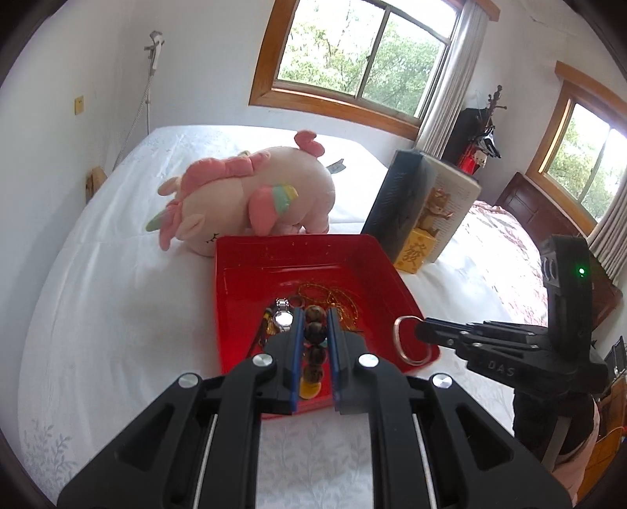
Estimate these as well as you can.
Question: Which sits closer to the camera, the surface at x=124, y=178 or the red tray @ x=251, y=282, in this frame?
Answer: red tray @ x=251, y=282

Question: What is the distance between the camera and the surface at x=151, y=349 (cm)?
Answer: 23.6

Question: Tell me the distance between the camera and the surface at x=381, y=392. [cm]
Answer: 6.4

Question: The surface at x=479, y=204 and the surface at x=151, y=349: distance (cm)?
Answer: 257.9

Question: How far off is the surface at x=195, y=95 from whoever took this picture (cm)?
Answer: 118.4

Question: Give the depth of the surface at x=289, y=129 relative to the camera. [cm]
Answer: 161.9

